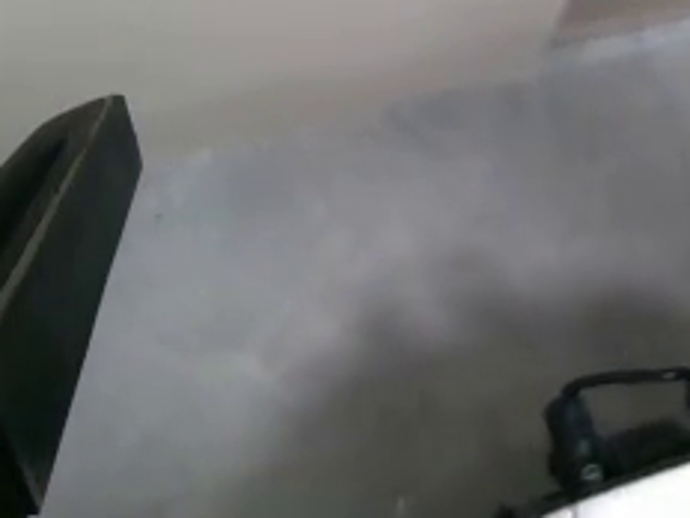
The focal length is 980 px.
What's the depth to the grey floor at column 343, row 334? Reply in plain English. Around 0.748 m.
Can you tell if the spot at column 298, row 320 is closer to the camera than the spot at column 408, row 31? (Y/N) N
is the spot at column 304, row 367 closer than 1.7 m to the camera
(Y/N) Y
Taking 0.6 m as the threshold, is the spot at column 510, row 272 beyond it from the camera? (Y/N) Y
